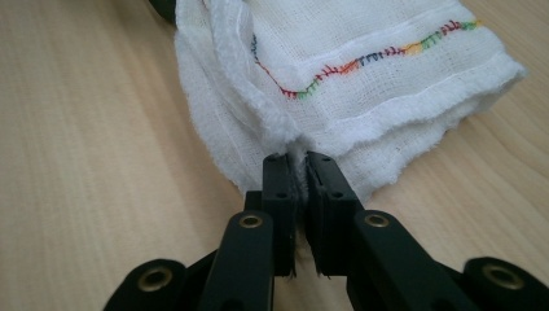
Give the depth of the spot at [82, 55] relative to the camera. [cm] about 13.6 centimeters
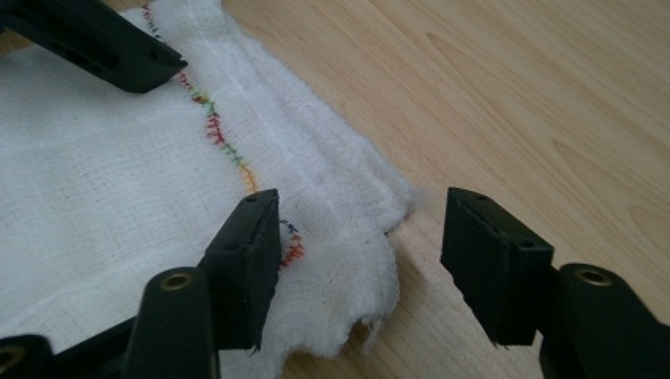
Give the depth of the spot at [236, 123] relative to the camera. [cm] about 12.2 centimeters
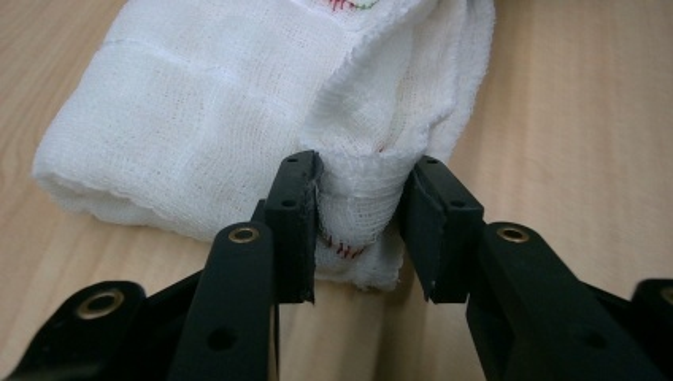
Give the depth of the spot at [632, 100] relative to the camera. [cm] about 12.3 centimeters
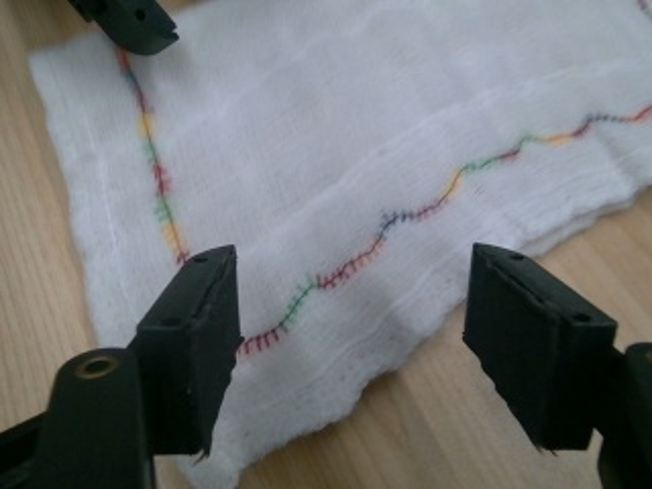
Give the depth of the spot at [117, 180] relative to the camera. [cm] about 14.5 centimeters
